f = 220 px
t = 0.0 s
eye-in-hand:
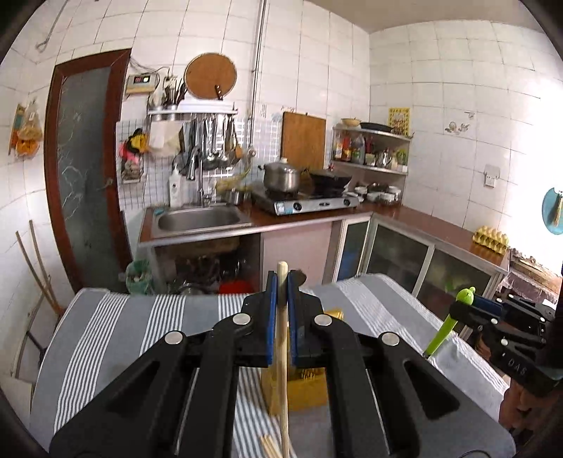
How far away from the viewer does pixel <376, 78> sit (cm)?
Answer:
181 cm
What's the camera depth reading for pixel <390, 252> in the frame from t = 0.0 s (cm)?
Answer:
148 cm
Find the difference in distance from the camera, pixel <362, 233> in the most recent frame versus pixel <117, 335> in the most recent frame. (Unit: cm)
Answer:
123 cm
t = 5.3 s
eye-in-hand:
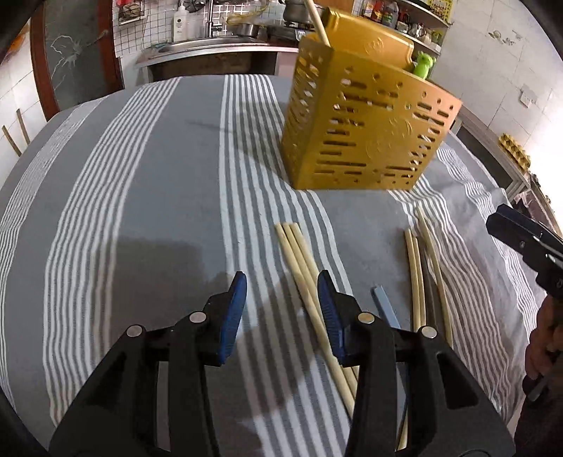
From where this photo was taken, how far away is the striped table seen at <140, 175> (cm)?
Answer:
18 cm
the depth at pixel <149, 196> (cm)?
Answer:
17 cm
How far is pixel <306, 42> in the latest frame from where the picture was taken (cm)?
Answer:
13 cm
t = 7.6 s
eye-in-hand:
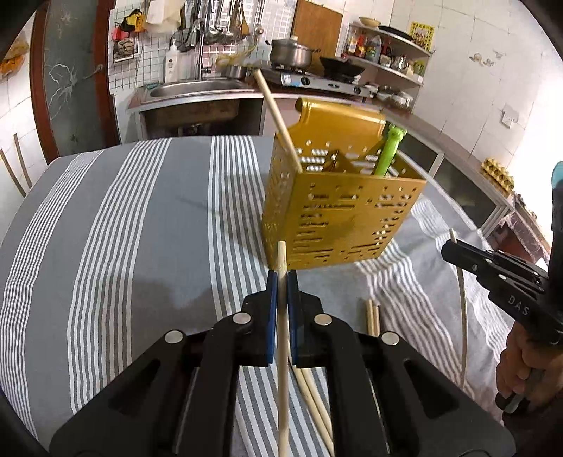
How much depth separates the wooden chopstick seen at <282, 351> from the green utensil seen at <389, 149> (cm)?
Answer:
13 cm
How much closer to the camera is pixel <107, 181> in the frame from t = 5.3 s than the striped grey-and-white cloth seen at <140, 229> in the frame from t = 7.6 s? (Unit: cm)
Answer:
7 cm
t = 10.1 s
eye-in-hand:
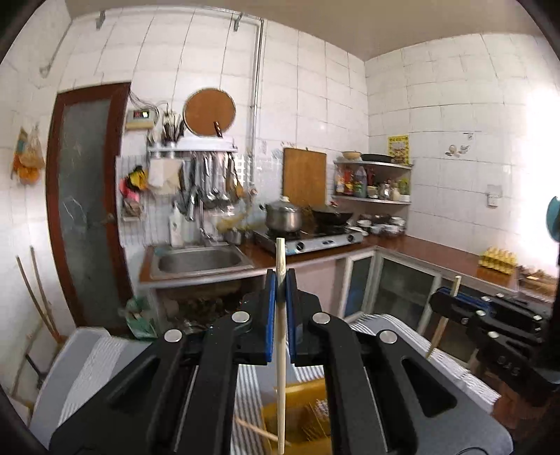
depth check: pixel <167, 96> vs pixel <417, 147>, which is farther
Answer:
Pixel <417, 147>
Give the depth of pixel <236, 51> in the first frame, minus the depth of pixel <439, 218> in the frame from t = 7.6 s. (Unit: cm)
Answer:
82 cm
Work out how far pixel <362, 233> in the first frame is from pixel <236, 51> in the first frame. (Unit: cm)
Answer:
168 cm
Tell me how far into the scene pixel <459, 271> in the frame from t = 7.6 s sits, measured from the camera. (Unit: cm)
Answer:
15 cm
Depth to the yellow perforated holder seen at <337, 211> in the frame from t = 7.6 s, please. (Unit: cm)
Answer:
19 cm
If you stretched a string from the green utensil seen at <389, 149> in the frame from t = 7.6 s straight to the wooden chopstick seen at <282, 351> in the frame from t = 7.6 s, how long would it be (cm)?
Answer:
24 cm
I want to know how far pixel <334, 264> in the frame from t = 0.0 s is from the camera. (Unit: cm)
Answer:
153 cm
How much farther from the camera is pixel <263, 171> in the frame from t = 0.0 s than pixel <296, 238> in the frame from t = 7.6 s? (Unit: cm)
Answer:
141 cm
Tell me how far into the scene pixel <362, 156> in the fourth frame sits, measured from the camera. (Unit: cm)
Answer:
179 cm
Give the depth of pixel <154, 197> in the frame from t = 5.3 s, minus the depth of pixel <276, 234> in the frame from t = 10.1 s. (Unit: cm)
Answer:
-116 cm
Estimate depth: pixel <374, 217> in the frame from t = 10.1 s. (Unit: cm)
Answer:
204 cm
